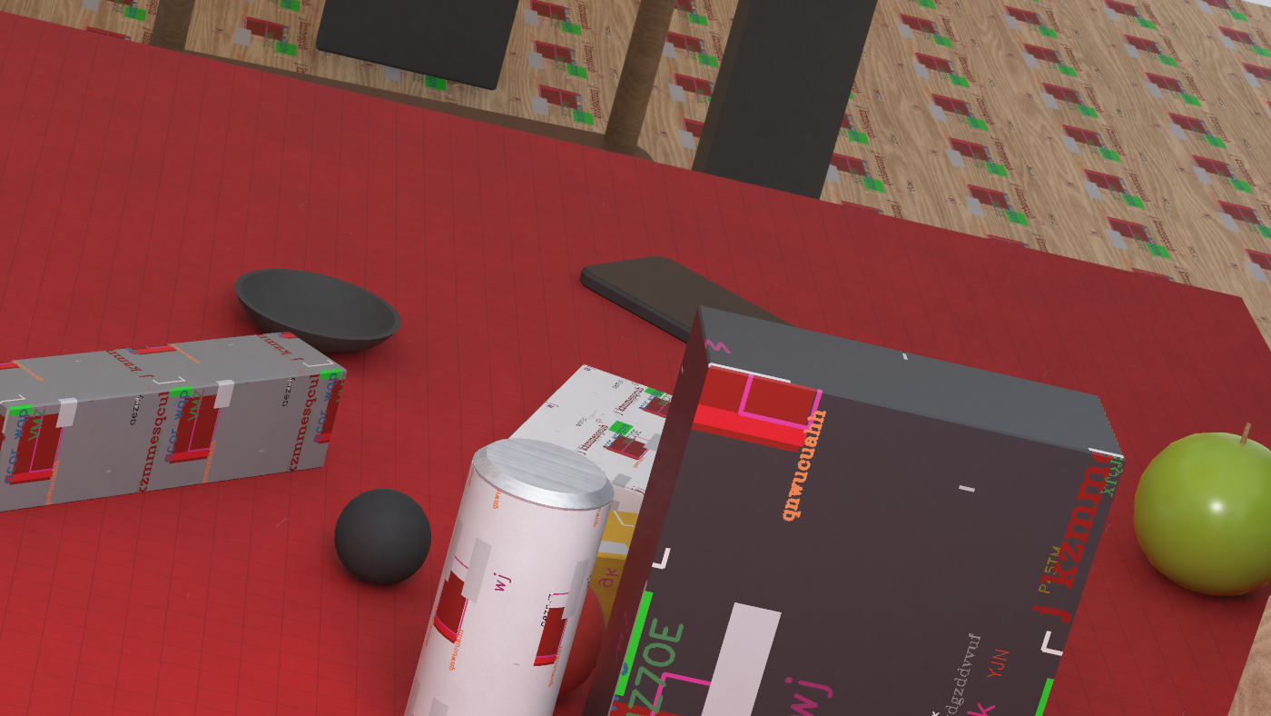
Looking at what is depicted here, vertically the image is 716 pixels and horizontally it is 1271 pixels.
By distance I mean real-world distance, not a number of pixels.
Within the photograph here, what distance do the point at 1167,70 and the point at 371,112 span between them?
375.7 cm

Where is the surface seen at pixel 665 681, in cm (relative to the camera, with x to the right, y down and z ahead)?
(1.1, 11.8, 146.6)

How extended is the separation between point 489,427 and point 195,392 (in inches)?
8.12

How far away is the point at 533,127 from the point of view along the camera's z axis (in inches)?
129.74

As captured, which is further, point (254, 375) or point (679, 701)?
point (254, 375)

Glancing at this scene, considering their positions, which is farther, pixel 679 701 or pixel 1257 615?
pixel 1257 615

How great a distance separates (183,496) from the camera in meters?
1.687

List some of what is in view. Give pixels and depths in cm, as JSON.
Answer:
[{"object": "bowl", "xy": [317, 309], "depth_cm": 191.3}]

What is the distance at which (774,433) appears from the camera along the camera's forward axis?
1.432 meters

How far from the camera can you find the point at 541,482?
1447 mm

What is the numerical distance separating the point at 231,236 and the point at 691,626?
0.595 meters

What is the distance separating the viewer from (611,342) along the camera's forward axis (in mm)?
1989

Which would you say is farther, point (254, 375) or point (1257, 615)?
point (1257, 615)

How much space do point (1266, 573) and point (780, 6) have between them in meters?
2.395

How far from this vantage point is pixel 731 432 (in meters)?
1.431

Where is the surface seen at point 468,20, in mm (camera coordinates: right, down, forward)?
(-202, -409, 4887)

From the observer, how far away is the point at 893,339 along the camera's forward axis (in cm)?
210.2

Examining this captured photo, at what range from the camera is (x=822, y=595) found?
145.6 centimetres
